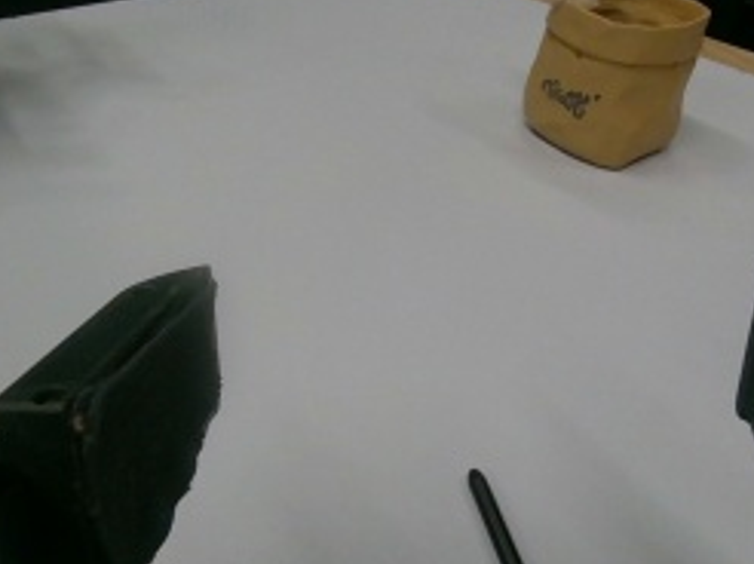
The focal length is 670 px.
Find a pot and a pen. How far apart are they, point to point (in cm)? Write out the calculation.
Pot: pixel (611, 75), depth: about 32.2 cm
Pen: pixel (510, 559), depth: about 18.1 cm
Gap across the image: about 18.8 cm
Depth gap = 32.2 - 18.1 = 14.1 cm
Straight-line distance = sqrt(gap across the image^2 + depth gap^2) = sqrt(18.8^2 + 14.1^2) = 23.5 cm
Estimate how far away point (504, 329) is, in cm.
25.7
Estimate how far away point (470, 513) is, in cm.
19.6
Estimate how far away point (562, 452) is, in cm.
21.3
